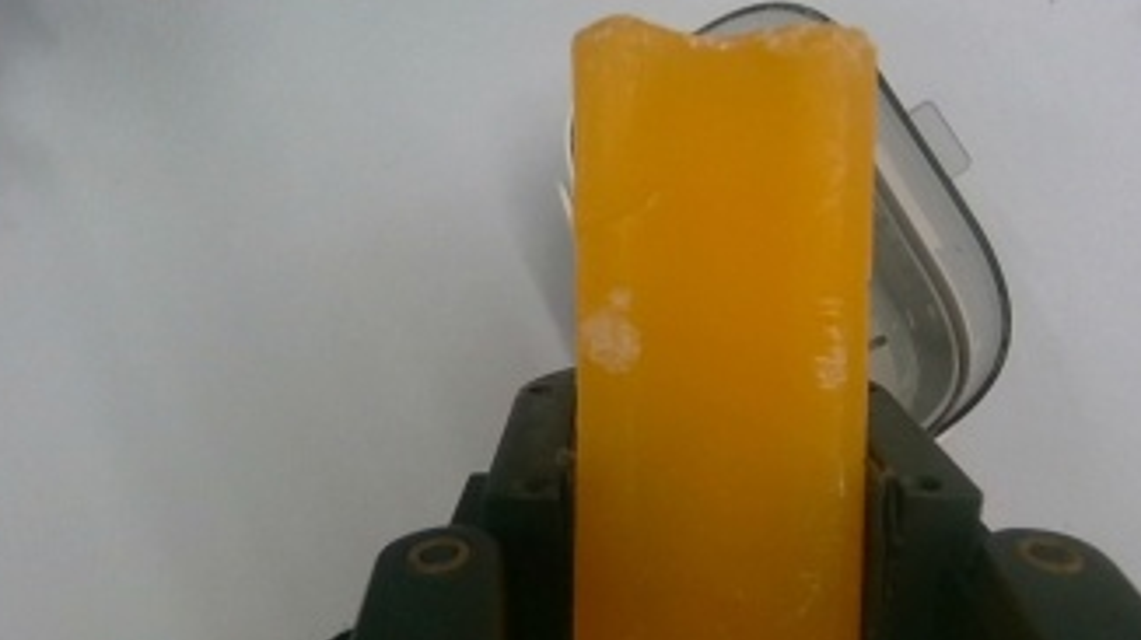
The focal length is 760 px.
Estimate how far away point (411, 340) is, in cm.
23.4
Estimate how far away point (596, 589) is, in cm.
7.9
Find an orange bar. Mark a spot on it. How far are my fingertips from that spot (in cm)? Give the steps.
Where the fingertips would meet: pixel (692, 432), depth ≈ 11.2 cm
Orange bar: pixel (722, 120), depth ≈ 7.4 cm
Ahead = object depth - fingertip depth = 7.4 - 11.2 = -3.8 cm
Right of the fingertips ≈ 0.0 cm
Down from the fingertips ≈ -3.3 cm
Distance = sqrt(ahead^2 + right^2 + down^2) = sqrt((-3.8)^2 + 0.0^2 + (-3.3)^2) = 5.0 cm
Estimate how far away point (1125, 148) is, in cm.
25.4
